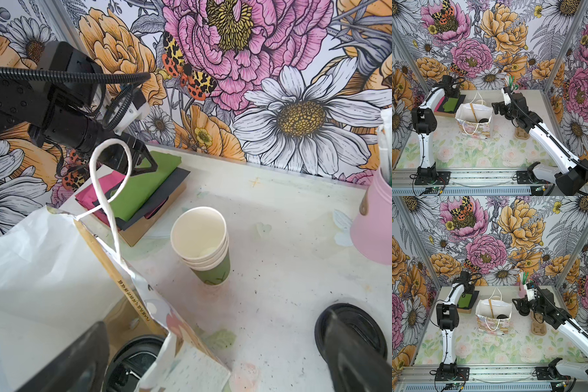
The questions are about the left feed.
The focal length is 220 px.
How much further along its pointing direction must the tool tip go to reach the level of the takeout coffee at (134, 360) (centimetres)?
7.7
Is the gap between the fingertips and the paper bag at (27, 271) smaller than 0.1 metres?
nope
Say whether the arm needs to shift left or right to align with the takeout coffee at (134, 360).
left
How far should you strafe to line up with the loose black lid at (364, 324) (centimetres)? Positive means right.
21.6
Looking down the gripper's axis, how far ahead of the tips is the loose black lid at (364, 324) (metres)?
0.147
